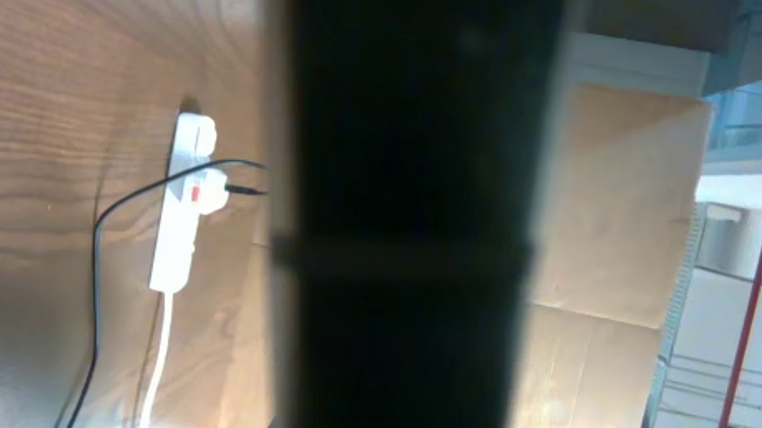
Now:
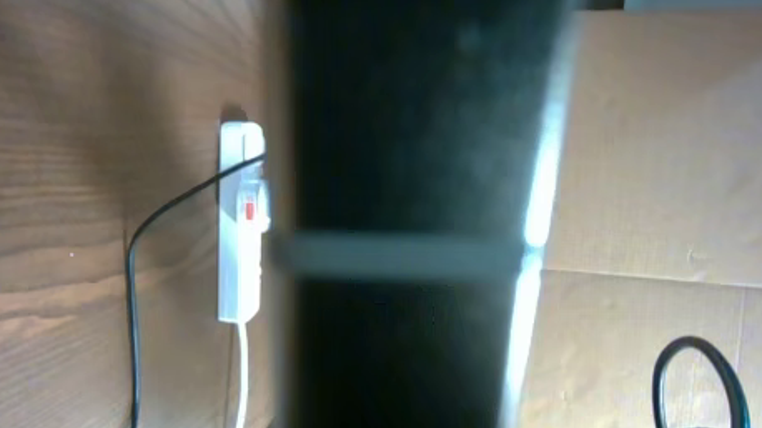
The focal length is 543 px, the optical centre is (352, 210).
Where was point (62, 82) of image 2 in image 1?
[66, 60]
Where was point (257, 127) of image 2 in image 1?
[210, 120]
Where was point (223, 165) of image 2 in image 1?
[176, 150]
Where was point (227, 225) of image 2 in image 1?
[170, 203]
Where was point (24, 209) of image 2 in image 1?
[21, 162]
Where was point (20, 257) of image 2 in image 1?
[12, 202]
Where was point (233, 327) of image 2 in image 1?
[160, 295]
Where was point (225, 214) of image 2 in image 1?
[171, 193]
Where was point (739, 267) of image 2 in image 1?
[591, 299]
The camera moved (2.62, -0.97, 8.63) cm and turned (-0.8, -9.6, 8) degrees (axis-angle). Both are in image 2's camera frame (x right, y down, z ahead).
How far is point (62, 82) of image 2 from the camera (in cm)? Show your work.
Match in image 1: (66, 60)
Lens distortion: small
With the camera's turn undone = (66, 60) rotated by (0.8, 9.6, -8) degrees = (156, 95)
Disparity in x = 156 − 62 = 94 px
Pixels from centre = 156 − 352 = -196 px
Depth = (focal length × move right − pixels from centre × move ahead) / disparity = (543 × 2.62 − (-196) × 8.63) / 94 = (1422.66 − (-1691.48)) / 94 = 3114.14 / 94 = 33.1 cm
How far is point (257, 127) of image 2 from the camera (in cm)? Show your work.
Match in image 1: (210, 120)
Lens distortion: small
With the camera's turn undone = (210, 120) rotated by (0.8, 9.6, -8) degrees = (292, 129)
Disparity in x = 292 − 257 = 35 px
Pixels from centre = 292 − 352 = -60 px
Depth = (focal length × move right − pixels from centre × move ahead) / disparity = (543 × 2.62 − (-60) × 8.63) / 35 = (1422.66 − (-517.8)) / 35 = 1940.46 / 35 = 55.4 cm
